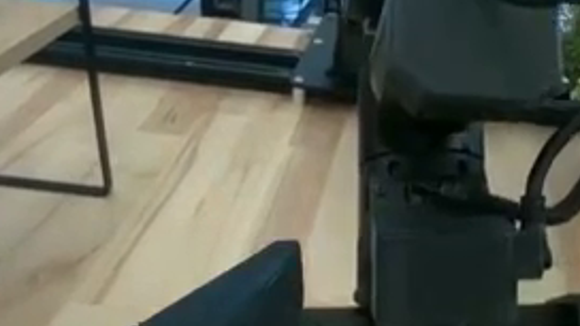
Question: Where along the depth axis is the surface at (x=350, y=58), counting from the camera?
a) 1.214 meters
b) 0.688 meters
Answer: b

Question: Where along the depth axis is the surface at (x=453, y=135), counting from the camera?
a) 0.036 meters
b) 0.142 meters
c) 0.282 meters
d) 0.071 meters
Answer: c

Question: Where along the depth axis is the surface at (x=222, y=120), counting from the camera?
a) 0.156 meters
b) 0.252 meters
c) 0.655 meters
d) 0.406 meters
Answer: c

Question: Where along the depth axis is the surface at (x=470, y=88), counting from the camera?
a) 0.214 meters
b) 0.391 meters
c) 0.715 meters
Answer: a

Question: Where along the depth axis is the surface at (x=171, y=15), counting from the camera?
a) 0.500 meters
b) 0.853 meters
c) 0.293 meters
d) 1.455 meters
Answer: b

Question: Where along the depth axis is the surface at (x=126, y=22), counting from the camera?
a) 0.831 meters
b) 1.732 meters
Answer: a

